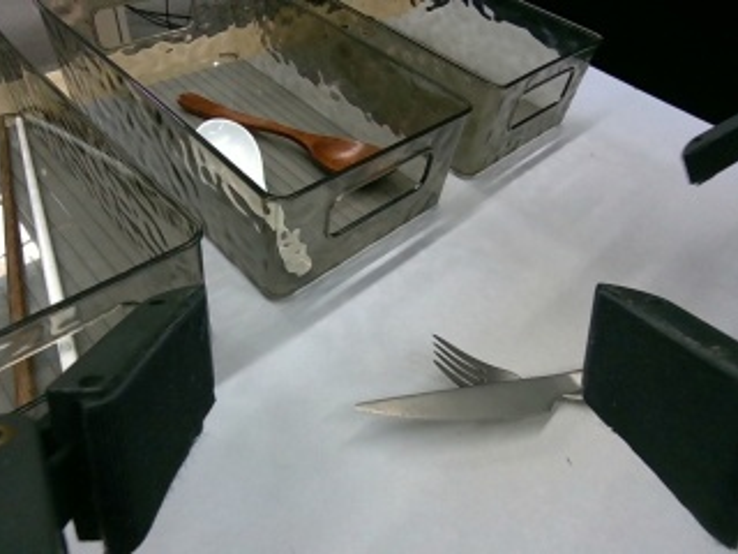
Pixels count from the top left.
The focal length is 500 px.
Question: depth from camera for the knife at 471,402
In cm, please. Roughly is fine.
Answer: 24

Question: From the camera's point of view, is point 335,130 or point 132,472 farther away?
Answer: point 335,130

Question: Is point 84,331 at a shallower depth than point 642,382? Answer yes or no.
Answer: no

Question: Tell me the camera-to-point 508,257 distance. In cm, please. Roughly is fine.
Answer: 33

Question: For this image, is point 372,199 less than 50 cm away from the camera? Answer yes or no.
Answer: yes

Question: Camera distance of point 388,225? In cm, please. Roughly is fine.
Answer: 32

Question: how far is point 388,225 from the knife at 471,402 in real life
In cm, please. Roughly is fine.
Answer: 13

